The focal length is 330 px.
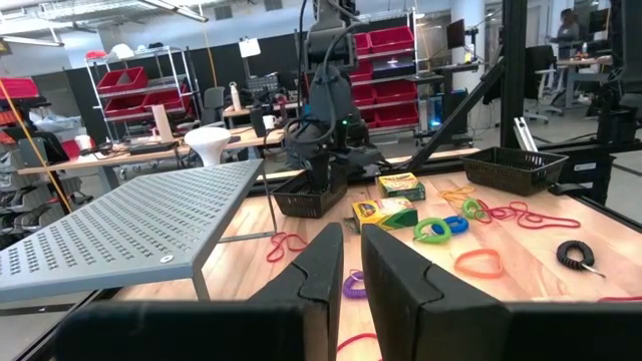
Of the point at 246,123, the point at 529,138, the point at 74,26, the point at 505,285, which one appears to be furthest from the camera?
the point at 74,26

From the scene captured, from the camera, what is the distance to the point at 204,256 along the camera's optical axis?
10.63 inches

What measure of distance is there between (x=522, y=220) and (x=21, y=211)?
3264 mm

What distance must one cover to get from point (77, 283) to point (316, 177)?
0.415 metres

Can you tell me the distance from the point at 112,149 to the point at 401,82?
292.0 centimetres

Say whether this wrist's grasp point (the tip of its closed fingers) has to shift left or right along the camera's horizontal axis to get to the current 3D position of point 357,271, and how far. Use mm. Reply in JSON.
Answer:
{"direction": "right", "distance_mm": 35}

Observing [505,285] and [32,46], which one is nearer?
[505,285]

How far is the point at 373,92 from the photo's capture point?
12.257 ft

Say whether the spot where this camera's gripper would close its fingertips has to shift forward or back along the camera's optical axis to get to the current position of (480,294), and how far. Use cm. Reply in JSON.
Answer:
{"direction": "back", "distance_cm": 4.8}

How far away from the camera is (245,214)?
0.692 m

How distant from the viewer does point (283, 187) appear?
72.2cm

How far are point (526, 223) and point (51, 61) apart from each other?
18.472ft

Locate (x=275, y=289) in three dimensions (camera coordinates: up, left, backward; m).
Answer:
(-0.021, 0.009, -0.064)

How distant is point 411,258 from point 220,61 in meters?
4.553

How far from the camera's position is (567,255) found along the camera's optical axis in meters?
0.401

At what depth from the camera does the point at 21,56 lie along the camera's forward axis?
4.177 meters

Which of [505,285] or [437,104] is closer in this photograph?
[505,285]

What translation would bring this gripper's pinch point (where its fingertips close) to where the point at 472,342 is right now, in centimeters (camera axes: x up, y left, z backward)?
(-0.2, -0.9, 6.8)

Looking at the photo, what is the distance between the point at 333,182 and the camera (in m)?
0.606

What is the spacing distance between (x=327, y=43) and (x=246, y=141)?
1541mm

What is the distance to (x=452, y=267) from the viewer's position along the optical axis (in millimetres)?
414

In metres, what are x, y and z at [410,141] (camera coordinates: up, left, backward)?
(0.486, -1.016, -3.793)

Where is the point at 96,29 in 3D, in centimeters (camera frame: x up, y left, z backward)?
(197.8, 291.5, -413.0)

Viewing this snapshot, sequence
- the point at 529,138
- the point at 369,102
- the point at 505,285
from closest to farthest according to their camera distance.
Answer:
the point at 505,285
the point at 529,138
the point at 369,102

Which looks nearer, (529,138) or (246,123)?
(529,138)

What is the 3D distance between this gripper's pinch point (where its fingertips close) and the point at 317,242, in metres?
0.024

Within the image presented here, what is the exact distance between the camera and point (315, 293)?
0.202ft
